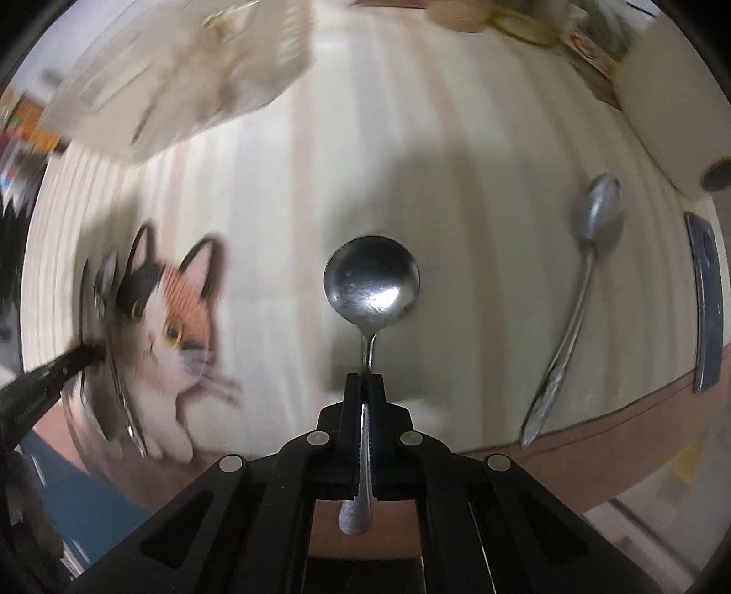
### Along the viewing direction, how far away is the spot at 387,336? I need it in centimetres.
about 12 cm

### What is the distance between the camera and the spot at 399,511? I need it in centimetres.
about 12 cm

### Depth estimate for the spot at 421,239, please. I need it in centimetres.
about 13 cm

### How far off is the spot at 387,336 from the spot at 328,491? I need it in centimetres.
about 7 cm

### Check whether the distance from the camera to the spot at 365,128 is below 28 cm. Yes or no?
yes

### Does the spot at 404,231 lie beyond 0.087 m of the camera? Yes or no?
yes

